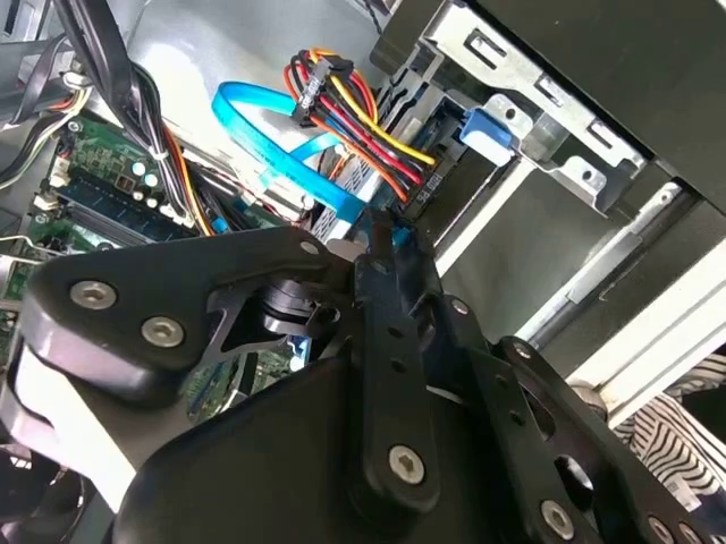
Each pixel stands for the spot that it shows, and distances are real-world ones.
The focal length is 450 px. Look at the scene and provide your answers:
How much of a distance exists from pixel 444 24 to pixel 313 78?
44 mm

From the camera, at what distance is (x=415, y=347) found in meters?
0.090

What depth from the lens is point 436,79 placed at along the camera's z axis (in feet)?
0.543

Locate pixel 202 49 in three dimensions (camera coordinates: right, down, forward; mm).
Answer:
(-95, -133, 268)

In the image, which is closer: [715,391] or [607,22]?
[607,22]

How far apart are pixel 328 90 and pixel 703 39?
0.105m

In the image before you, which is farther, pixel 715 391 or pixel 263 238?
pixel 715 391

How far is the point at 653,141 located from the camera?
0.131 m

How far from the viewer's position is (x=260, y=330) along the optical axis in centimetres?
10.4

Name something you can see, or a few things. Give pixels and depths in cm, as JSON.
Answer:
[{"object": "blue latch", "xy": [489, 127], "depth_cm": 14.5}]

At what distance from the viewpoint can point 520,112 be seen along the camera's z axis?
140mm

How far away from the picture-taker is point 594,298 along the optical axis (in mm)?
160

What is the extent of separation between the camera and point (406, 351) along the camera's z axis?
8.7cm

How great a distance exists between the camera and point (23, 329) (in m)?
0.068

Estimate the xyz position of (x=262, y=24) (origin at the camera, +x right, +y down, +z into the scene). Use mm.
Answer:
(-58, -145, 263)

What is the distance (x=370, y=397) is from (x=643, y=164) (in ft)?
0.410

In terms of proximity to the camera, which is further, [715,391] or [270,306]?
[715,391]

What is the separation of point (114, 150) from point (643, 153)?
0.928 feet
